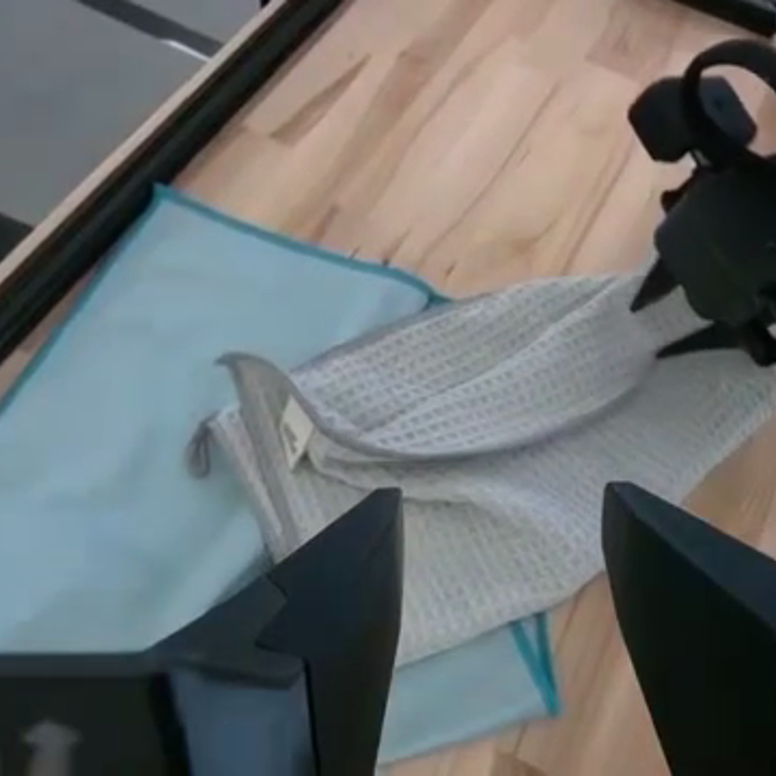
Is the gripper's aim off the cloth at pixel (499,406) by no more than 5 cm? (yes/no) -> No
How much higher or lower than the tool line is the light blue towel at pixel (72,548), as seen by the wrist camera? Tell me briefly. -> Jog 12.8 cm down.
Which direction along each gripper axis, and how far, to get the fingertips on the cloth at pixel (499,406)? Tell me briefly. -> Go 2.4 cm right, 8.3 cm down and 26.5 cm forward.
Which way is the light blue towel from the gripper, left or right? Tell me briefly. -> I'm going with left.
